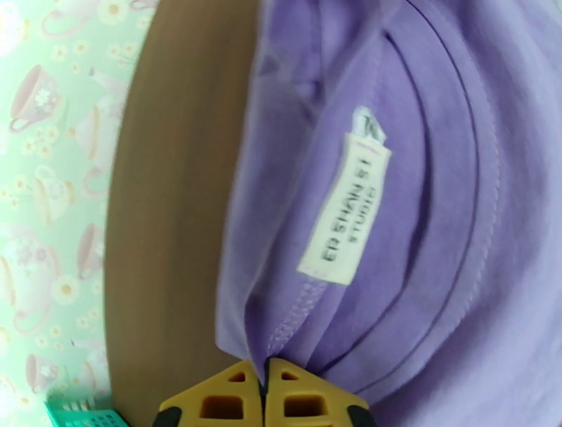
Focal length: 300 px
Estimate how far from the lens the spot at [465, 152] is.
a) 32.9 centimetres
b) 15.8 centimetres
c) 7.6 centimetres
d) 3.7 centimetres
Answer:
c
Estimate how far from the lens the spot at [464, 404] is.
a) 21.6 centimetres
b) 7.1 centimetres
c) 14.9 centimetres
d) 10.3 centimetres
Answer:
b
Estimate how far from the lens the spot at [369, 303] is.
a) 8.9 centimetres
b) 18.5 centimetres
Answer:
a
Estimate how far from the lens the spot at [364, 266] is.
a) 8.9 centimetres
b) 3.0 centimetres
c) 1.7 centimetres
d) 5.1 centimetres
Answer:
a
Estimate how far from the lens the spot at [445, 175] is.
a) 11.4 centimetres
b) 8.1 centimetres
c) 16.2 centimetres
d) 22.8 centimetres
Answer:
b
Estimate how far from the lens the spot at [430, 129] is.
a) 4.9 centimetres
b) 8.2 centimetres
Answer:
b
